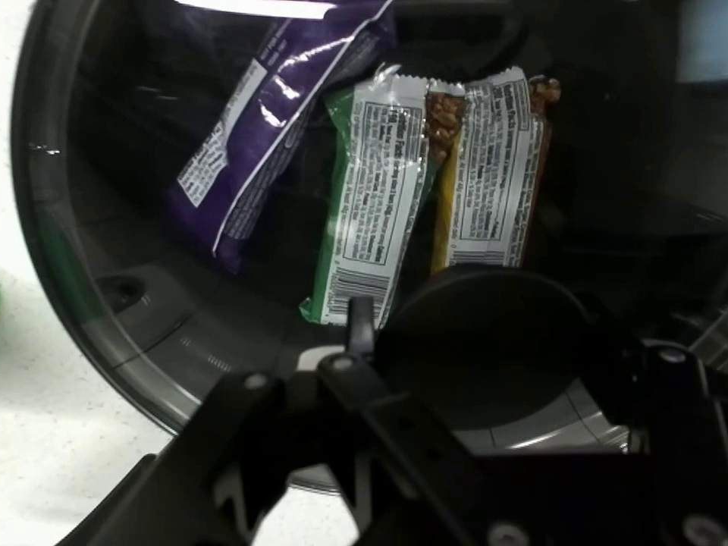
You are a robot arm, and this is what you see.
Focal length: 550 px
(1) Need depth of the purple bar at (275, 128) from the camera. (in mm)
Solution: 202 mm
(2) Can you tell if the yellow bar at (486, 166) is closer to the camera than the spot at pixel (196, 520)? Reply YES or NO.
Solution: NO
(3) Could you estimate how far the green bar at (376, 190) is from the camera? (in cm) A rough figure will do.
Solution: 23 cm
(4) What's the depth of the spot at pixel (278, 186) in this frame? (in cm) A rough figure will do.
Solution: 26 cm
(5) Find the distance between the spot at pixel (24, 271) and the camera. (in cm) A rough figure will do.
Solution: 29 cm
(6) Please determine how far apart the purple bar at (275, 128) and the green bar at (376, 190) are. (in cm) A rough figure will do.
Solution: 5 cm
